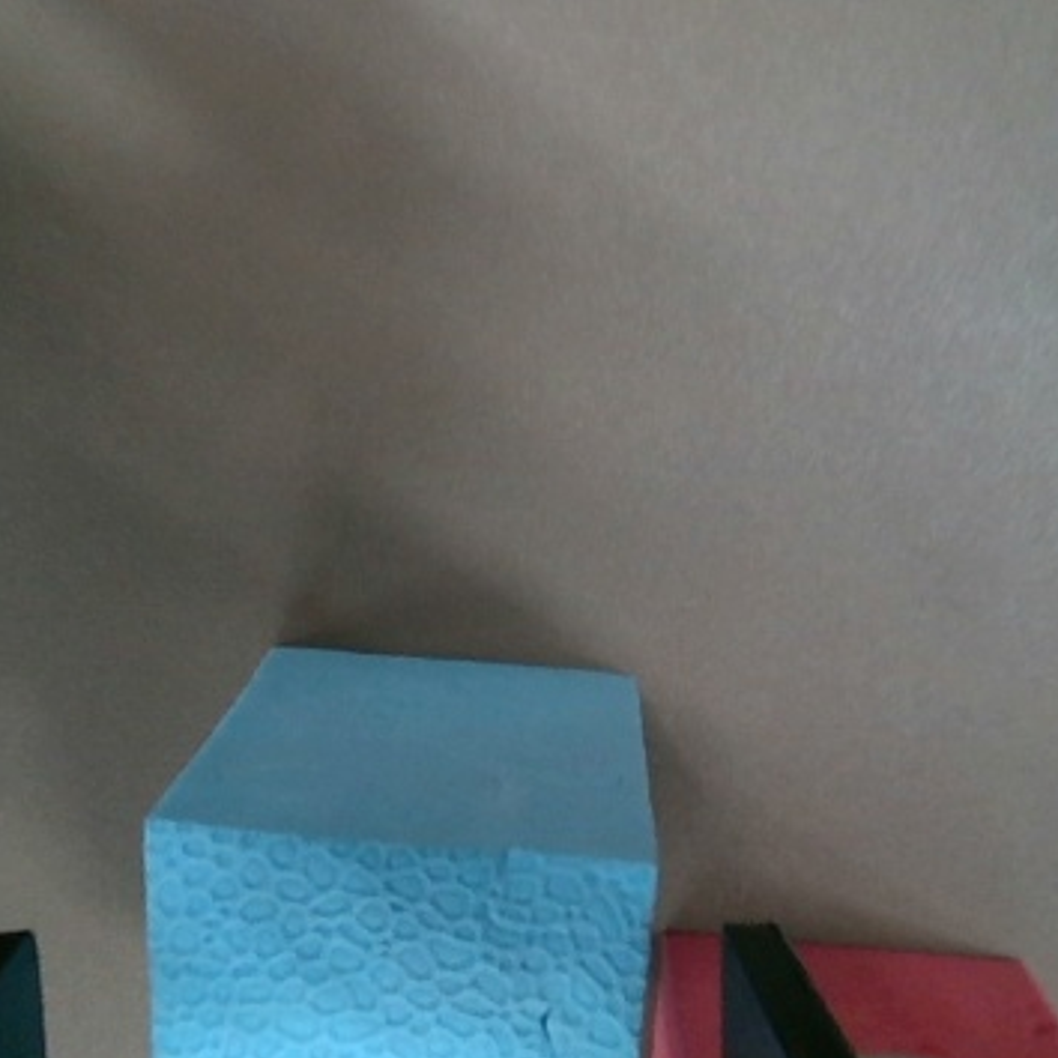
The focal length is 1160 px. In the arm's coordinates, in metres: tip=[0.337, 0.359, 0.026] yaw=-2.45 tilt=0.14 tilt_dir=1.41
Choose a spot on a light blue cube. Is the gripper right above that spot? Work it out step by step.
Light blue cube: at (407, 954)
Spot straight below the gripper: (382, 948)
Offset right in the picture ≈ 0.009 m
Offset up in the picture ≈ 0.023 m
Picture right, in the arm's axes = (cos(yaw), sin(yaw)) = (cos(-2.45), sin(-2.45)) = (-0.770, -0.638)
Picture up, in the arm's axes = (-sin(yaw), cos(yaw)) = (0.638, -0.770)
Move = offset right × picture right + offset up × picture up = 0.009 × (-0.770, -0.638) + 0.023 × (0.638, -0.770) = (0.008, -0.023) m
Target = tip + move = (0.337, 0.359) + (0.008, -0.023) = (0.345, 0.336) m
Length of the move = √(0.008² + (-0.023)²) = 0.024 m
Lined up (within 0.02 m)? 0.024 ≥ 0.02, so no
